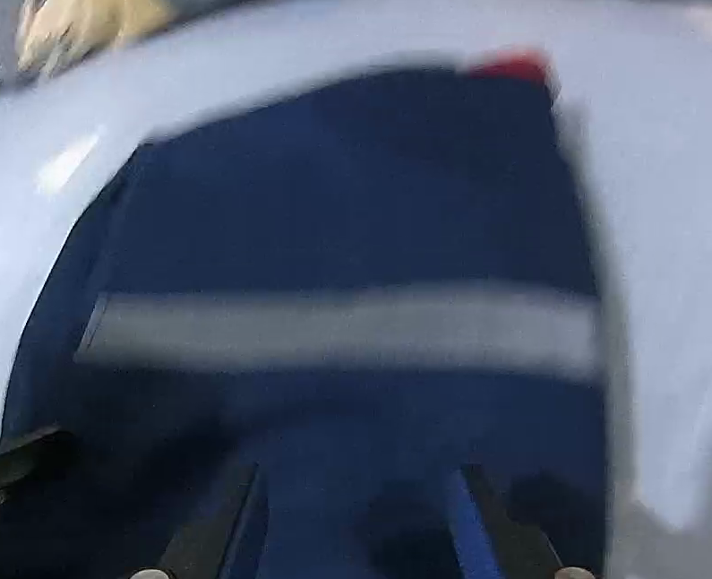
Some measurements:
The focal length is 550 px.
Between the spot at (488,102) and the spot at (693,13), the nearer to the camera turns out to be the spot at (488,102).
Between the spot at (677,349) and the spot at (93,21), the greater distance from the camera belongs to the spot at (93,21).
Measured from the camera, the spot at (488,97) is 25.1 cm away.
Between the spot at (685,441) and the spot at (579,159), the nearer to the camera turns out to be the spot at (685,441).
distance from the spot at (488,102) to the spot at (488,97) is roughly 0.5 cm
